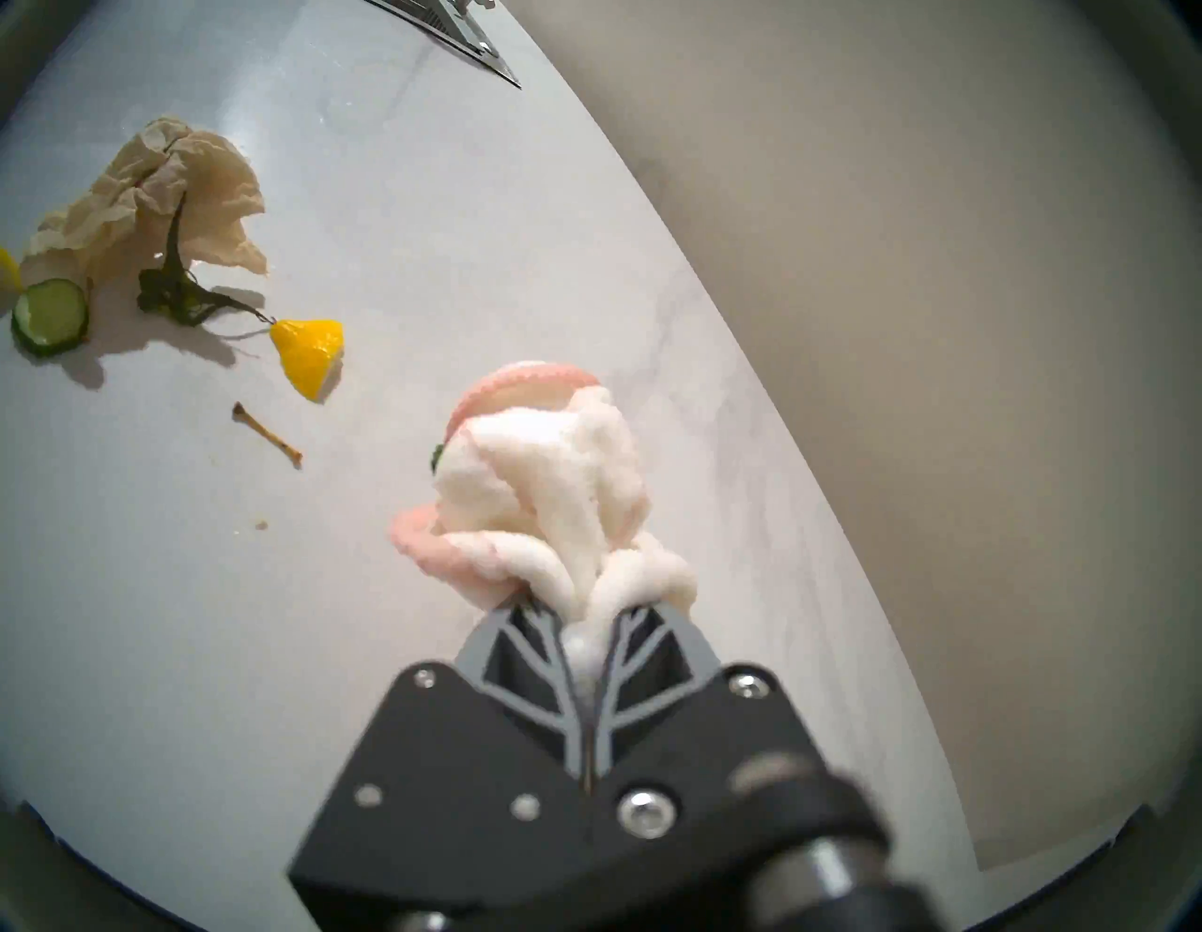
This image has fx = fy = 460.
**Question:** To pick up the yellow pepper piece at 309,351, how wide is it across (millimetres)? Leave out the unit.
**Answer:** 21

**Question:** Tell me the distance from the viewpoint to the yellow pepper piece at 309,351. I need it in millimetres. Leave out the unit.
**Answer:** 160

